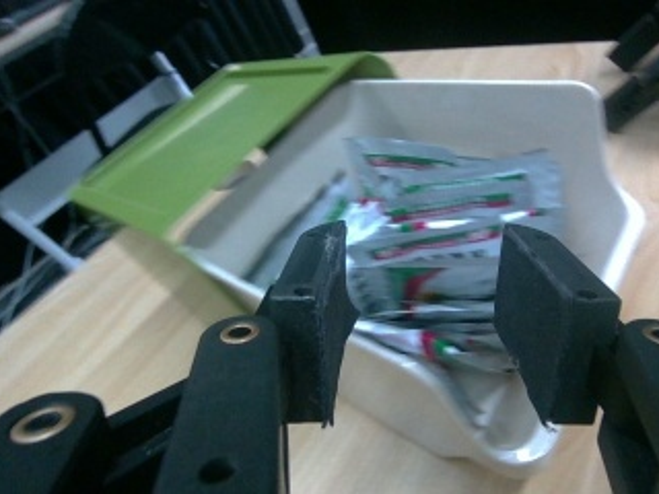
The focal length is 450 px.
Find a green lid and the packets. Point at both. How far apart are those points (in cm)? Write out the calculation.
Green lid: at (225, 128), depth: about 24.2 cm
Packets: at (441, 221), depth: about 20.4 cm
Difference in the image plane: about 12.4 cm
Depth difference = 24.2 - 20.4 = 3.8 cm
Distance = sqrt(difference in the image plane^2 + depth difference^2) = sqrt(12.4^2 + 3.8^2) = 13.0 cm
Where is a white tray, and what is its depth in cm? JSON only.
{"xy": [606, 221], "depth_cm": 21.0}
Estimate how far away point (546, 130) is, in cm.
19.7
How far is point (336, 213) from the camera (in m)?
0.234
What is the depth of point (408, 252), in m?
0.200
